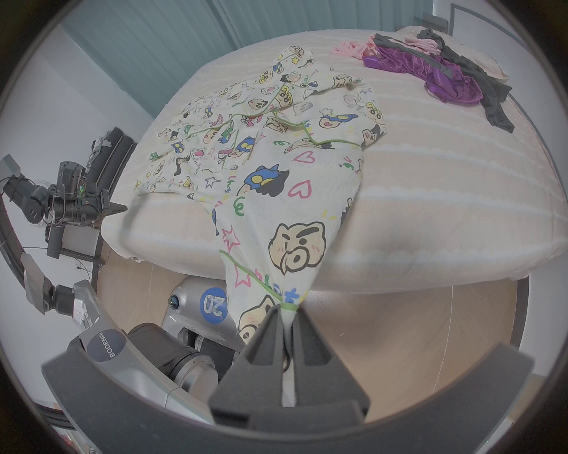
larger camera distance the surface at (x=211, y=178) or the surface at (x=328, y=280):
the surface at (x=211, y=178)
the surface at (x=404, y=278) z distance from camera:
147 mm
camera depth of the surface at (x=384, y=130):
188 mm
farther item, the surface at (x=176, y=113) vs the surface at (x=370, y=120):
the surface at (x=176, y=113)
the surface at (x=185, y=298) z distance from camera:
383 mm
est. distance the surface at (x=211, y=178) to the surface at (x=370, y=120):
255 mm
the surface at (x=185, y=298) to the surface at (x=328, y=280) straight line:
430 mm
